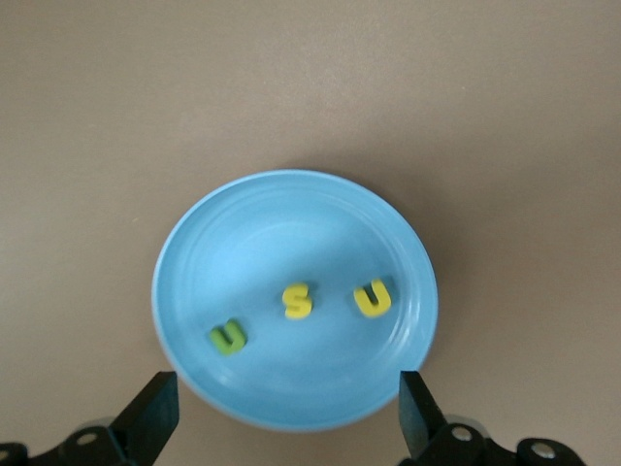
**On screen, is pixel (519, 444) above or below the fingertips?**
Pixel (519, 444) appears below the fingertips in the frame.

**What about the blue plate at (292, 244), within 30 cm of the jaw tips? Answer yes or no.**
Yes

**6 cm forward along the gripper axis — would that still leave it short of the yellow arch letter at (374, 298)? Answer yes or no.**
Yes

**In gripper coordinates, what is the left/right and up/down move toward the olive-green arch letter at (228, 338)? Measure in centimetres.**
You'd move 5.5 cm left and 2.7 cm down.

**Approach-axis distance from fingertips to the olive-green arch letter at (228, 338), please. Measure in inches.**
4.9 in ahead.

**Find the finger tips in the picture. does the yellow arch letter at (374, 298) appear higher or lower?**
In the picture, the yellow arch letter at (374, 298) appears higher than the finger tips.

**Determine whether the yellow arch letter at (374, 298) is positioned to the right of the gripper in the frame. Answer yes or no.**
Yes

